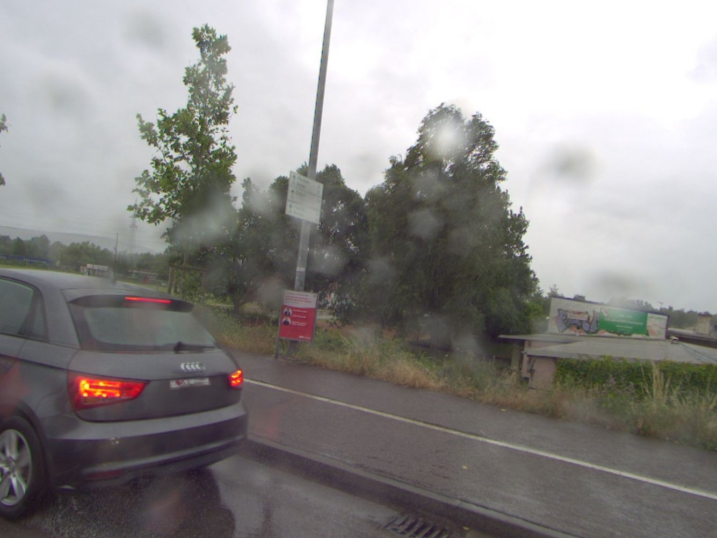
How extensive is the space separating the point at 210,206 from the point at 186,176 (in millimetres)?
883

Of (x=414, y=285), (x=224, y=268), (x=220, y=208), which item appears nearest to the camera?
(x=220, y=208)

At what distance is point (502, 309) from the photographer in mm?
48562

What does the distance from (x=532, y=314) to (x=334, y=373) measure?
5046 cm

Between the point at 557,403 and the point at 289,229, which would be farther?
the point at 289,229

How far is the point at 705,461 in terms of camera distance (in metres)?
6.09

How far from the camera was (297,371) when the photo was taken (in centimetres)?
870

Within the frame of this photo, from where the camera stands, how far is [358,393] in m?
7.58

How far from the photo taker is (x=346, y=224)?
145 feet

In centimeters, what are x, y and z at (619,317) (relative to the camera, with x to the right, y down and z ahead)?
(2485, 451, 5162)

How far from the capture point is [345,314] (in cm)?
4085

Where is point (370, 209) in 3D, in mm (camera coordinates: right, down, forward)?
(828, -3836, 36332)

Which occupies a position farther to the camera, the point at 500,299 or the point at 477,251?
the point at 500,299

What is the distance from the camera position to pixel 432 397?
7824 mm

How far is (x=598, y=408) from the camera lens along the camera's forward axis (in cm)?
757

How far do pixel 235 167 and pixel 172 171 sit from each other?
4.75ft

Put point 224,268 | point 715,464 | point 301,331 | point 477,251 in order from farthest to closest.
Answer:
point 224,268 > point 477,251 > point 301,331 > point 715,464

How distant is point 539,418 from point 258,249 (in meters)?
36.4

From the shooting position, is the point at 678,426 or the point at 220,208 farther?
the point at 220,208

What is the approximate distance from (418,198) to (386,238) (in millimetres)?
4431

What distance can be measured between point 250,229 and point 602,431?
128 feet

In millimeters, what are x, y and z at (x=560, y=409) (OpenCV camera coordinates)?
(2872, 1928, 7586)

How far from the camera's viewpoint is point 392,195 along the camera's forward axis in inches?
1339
